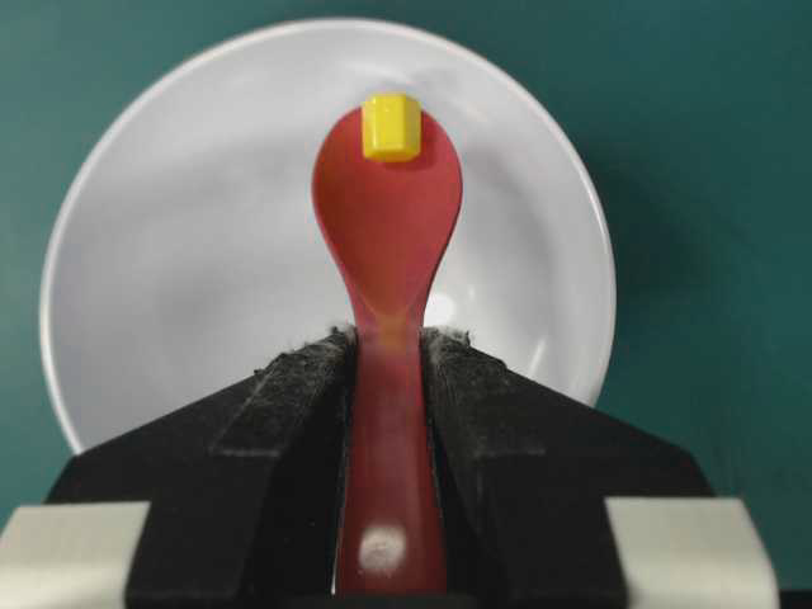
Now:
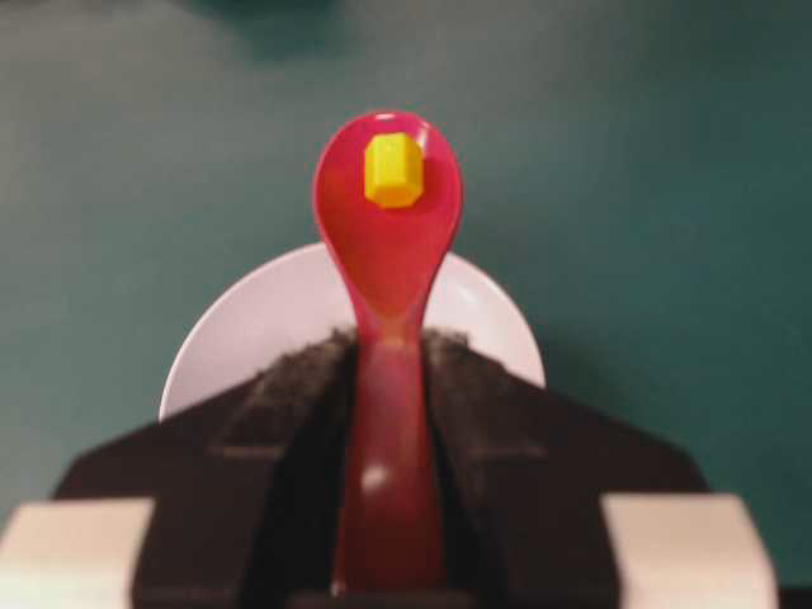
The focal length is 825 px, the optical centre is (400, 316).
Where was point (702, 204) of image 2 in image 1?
out of view
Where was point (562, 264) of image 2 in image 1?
[638, 51]
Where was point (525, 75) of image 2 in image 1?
out of view
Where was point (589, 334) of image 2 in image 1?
[665, 164]
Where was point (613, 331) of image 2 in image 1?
[700, 162]
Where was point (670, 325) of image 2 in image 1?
[782, 157]
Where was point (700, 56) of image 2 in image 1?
out of view
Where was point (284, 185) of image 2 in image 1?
out of view
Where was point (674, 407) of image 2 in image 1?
[771, 282]
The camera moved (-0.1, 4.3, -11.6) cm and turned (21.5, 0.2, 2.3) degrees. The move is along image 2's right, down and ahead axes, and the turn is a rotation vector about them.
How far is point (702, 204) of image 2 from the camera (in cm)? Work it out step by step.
Match in image 1: out of view, so can't triangulate
Estimated depth ≈ 43.7 cm
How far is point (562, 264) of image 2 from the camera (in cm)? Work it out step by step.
Match in image 1: (638, 51)
Lens distortion: small
Without the rotation = (638, 51) rotated by (-21.5, -0.2, -2.3) degrees = (619, 361)
Parallax in y = 361 − 264 = 97 px
Pixels from centre = 361 − 316 = 45 px
Depth = (focal length × move down − pixels from centre × move ahead) / parallax = (825 × 4.3 − 45 × (-11.6)) / 97 = (3547.5 − (-522)) / 97 = 4069.5 / 97 = 42.0 cm
